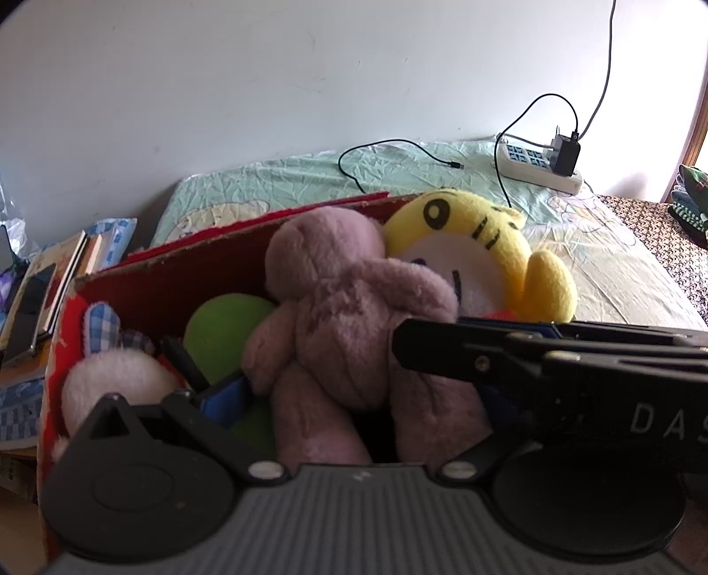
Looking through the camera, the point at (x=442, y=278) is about 14 centimeters away.
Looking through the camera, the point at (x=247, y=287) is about 22 centimeters away.
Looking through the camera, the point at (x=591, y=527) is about 4 centimeters away.
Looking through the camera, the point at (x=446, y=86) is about 52 centimeters away.
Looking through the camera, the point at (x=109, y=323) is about 17 centimeters away.
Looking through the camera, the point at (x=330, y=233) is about 15 centimeters away.
